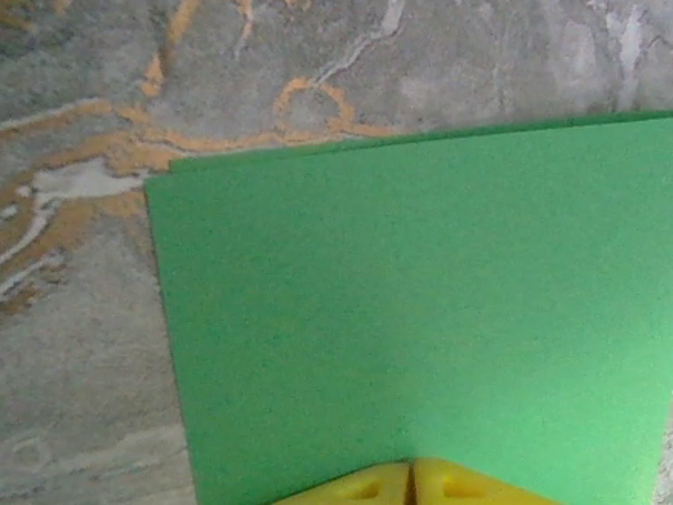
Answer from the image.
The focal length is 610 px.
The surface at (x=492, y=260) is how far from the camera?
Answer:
87 mm
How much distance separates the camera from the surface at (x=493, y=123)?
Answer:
84 mm
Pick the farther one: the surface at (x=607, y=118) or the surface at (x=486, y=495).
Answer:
The surface at (x=607, y=118)
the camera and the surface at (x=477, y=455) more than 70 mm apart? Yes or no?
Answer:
Yes
